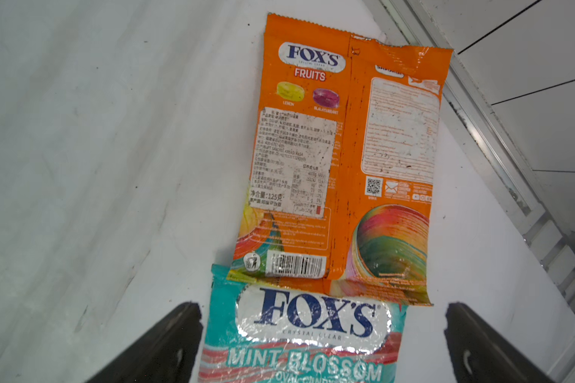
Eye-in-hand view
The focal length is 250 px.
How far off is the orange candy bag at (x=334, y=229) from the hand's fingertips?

7.2 centimetres

